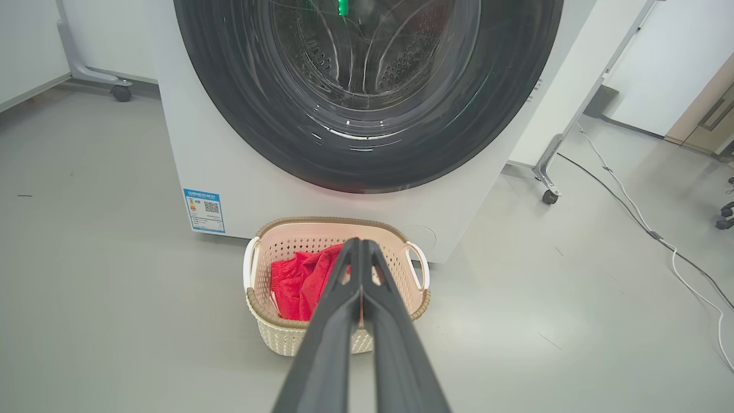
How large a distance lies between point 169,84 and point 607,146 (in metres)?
2.638

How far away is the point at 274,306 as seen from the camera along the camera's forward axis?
19.68 inches

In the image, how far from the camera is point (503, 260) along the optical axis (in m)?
0.814

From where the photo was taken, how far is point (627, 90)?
265.3 cm

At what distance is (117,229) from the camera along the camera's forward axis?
0.609m

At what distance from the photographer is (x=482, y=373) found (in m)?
0.542

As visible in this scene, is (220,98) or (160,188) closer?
(220,98)

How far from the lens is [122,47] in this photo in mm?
1006

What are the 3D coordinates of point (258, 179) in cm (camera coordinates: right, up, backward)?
(-20.1, 5.0, -53.2)

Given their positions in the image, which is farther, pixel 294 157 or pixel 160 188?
pixel 160 188

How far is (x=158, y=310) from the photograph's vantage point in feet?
1.637

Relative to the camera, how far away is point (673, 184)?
5.857ft

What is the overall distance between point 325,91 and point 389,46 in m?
0.123

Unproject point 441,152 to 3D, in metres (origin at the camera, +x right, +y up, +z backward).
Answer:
(0.118, 0.084, -0.460)

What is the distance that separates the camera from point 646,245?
3.529ft

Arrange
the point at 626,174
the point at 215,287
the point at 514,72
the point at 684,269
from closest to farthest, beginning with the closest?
the point at 514,72
the point at 215,287
the point at 684,269
the point at 626,174

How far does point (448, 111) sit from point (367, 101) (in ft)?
0.439

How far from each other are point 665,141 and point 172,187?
419.5 centimetres

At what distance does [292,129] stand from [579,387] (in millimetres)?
727

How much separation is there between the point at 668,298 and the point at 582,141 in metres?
1.522

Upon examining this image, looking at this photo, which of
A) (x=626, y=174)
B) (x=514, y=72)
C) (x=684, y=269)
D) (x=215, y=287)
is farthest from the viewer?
(x=626, y=174)

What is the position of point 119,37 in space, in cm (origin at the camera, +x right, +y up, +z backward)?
(-90.0, 61.4, -98.6)
